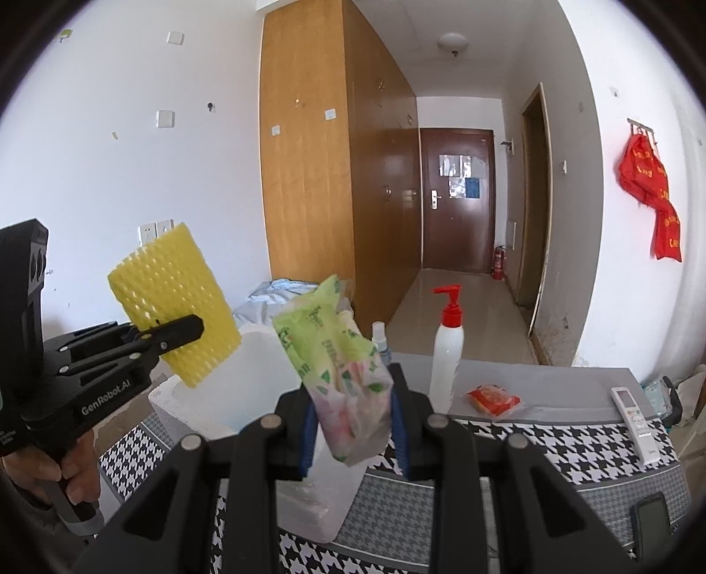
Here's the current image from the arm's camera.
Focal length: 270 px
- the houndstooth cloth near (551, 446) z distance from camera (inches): 10.5
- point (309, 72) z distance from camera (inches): 43.5
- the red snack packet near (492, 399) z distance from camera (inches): 14.1
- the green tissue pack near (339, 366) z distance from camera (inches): 4.1
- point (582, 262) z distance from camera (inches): 40.7
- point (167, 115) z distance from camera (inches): 30.7
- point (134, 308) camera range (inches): 5.2
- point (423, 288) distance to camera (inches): 120.3
